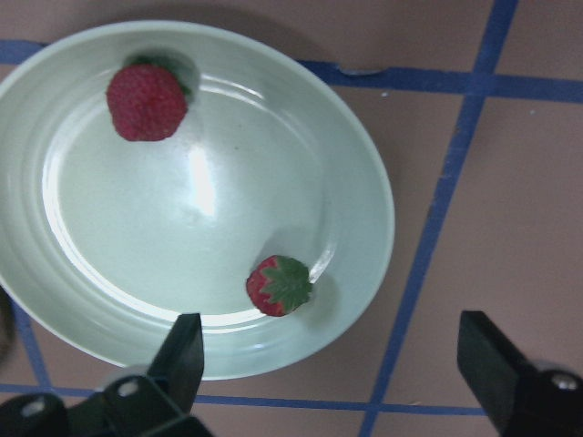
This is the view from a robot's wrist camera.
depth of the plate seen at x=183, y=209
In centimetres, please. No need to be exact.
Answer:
That's 21 cm.
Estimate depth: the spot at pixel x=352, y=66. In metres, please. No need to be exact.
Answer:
About 0.18 m.
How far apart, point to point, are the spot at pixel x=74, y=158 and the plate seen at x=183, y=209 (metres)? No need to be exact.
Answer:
approx 0.05 m
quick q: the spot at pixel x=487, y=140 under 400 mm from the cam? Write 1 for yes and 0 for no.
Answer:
1
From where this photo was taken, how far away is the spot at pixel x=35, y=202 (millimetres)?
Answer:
Around 205 mm.
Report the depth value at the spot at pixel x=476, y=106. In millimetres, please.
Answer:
Somewhere near 191 mm.
